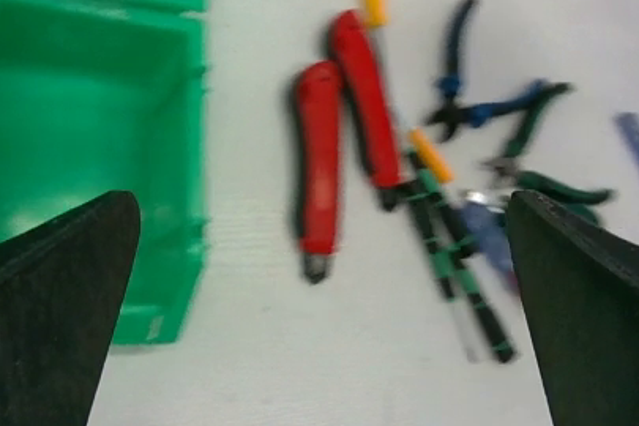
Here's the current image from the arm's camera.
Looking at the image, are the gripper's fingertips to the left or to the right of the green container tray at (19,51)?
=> right
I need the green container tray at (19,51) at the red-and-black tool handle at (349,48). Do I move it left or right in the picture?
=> right
